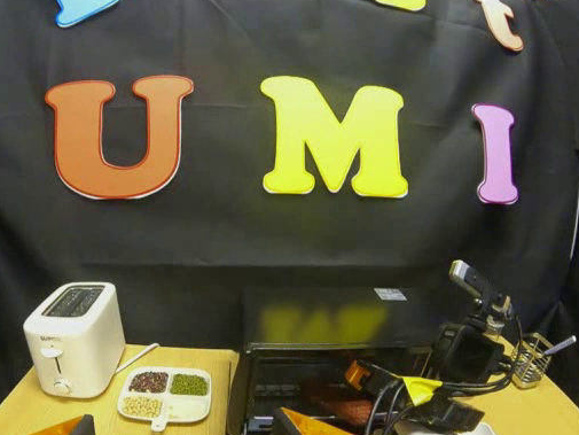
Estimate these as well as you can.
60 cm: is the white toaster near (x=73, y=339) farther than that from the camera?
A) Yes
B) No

B

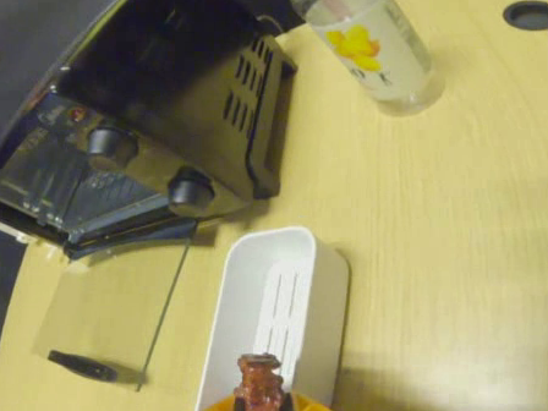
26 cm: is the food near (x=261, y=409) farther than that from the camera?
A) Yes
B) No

B

